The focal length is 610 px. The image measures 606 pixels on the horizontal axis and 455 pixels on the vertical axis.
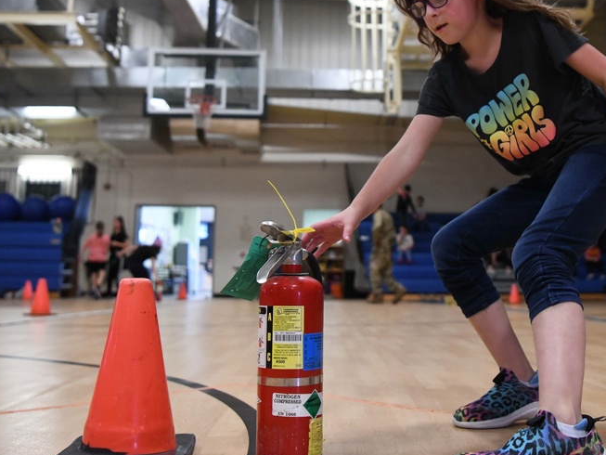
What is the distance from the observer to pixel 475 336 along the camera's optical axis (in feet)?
13.8

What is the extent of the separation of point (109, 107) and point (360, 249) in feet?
19.1

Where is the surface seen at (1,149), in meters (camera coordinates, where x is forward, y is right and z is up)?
(15.67, -7.50, 1.94)

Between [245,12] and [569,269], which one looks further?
[245,12]

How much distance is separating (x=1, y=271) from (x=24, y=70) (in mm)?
3936

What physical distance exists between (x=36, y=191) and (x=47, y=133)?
1.46 meters

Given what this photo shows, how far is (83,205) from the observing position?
13.6 metres

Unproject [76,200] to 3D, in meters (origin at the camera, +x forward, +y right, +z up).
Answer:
(14.45, -5.20, 0.64)

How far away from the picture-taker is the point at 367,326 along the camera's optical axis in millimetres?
5311

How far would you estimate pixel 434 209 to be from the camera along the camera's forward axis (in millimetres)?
14968

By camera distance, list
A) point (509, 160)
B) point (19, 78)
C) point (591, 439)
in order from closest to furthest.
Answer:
point (591, 439) < point (509, 160) < point (19, 78)

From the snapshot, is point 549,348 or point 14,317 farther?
point 14,317

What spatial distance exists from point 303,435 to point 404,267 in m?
10.6

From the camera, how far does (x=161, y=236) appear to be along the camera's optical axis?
1691 centimetres

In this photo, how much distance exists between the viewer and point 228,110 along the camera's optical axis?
394 inches

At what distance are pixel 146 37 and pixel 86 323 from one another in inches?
393

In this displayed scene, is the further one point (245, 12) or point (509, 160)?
point (245, 12)

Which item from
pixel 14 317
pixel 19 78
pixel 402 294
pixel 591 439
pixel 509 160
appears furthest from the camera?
pixel 19 78

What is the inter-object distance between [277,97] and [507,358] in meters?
11.4

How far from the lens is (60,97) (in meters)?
12.4

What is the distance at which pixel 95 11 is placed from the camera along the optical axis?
10180 mm

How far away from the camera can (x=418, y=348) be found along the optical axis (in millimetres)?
3511

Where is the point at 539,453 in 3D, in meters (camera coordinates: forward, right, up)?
(1.08, 0.42, -0.40)
